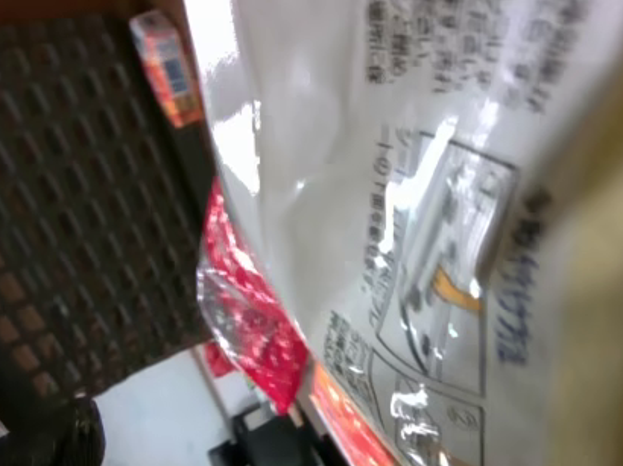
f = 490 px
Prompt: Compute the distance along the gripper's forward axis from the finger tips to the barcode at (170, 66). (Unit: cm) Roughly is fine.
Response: around 31 centimeters

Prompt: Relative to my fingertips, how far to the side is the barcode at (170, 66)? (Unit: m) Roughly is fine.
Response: 0.13 meters to the left

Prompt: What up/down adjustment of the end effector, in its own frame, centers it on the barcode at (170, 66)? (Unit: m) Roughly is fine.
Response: 0.04 meters up

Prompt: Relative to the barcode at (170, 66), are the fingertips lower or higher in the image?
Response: lower

